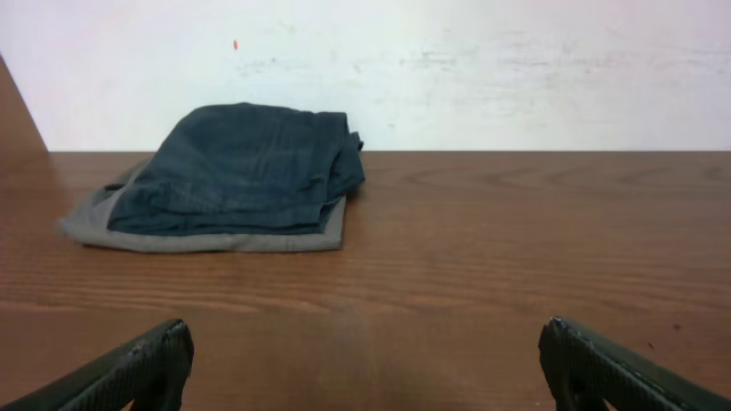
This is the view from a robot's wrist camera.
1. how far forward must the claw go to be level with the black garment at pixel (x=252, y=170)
About 13.9 in along the axis.
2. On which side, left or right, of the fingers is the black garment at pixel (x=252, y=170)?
My answer: left.
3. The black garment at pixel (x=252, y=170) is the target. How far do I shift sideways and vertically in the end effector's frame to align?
Shift 5.5 in to the left and 3.4 in down.
